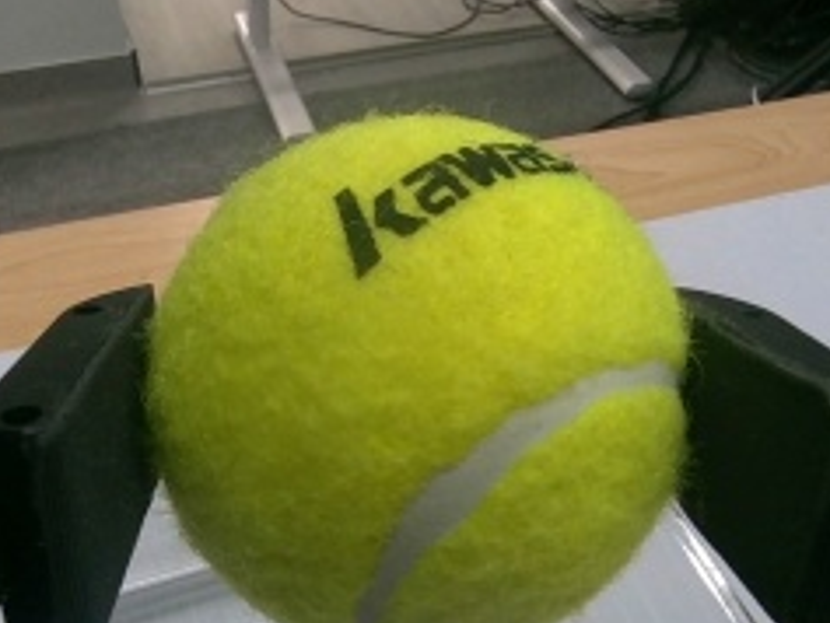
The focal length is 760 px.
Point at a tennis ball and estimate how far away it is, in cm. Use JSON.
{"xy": [418, 327], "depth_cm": 6.2}
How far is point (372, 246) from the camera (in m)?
0.064
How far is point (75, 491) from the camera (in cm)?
7.5
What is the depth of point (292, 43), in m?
1.801
